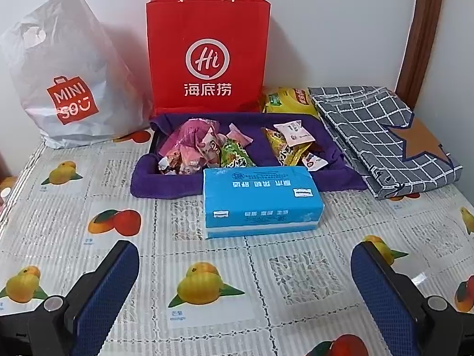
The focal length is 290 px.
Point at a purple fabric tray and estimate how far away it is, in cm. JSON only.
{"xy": [153, 180], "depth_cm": 41.7}
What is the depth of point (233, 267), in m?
0.34
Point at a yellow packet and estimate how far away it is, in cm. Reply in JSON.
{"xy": [290, 101], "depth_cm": 64.3}
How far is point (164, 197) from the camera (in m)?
0.42
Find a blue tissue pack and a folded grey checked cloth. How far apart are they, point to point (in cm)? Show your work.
Blue tissue pack: pixel (262, 201), depth ≈ 35.8 cm
Folded grey checked cloth: pixel (380, 136), depth ≈ 58.2 cm
Difference across the image ≈ 30.0 cm
Depth difference = 58.2 − 35.8 = 22.4 cm
Distance = √(difference across the image² + depth difference²) = √(30.0² + 22.4²) = 37.4 cm
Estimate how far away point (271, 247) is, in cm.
37.0
